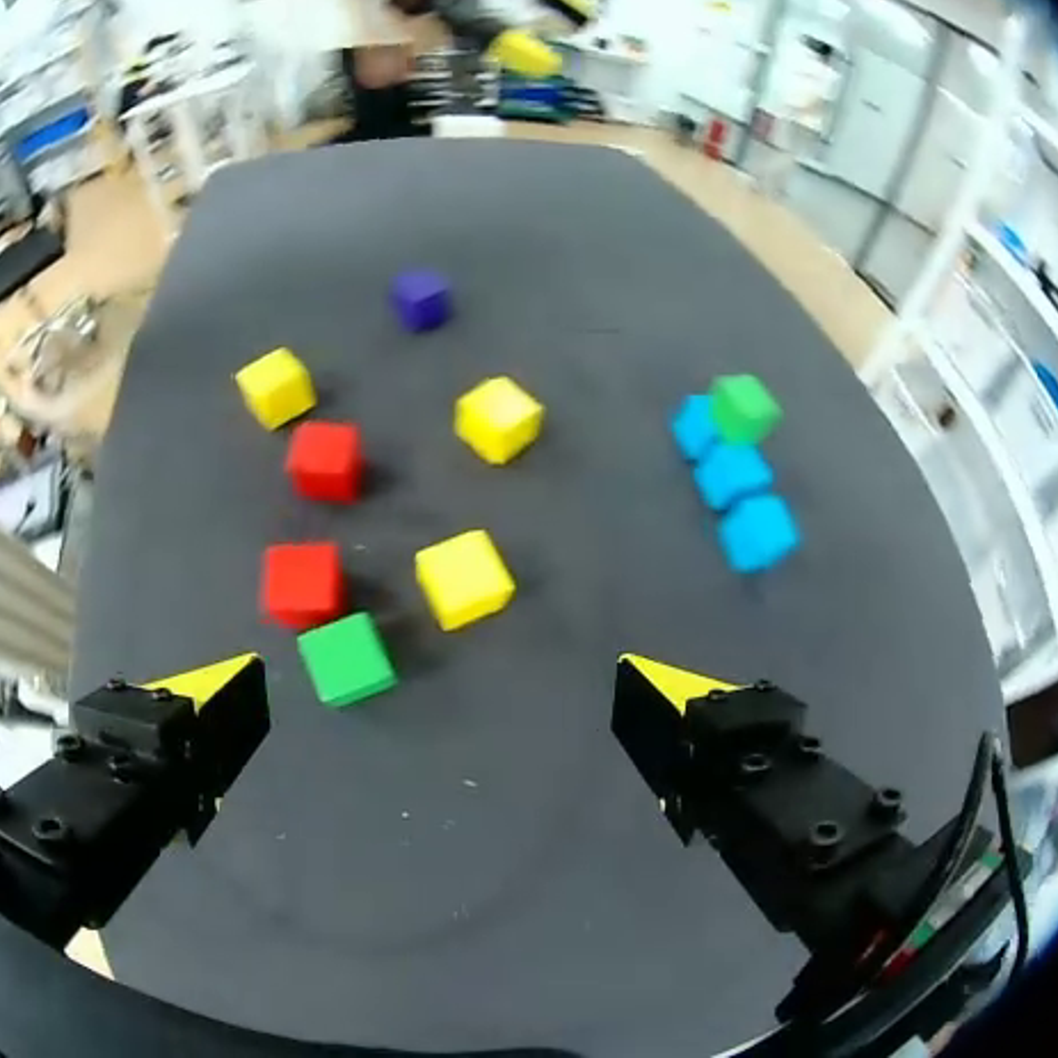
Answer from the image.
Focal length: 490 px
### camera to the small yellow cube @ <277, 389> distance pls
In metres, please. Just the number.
0.254

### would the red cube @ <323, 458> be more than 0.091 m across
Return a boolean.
false

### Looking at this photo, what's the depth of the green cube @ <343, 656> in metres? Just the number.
0.178

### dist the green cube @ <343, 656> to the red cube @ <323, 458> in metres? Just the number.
0.098

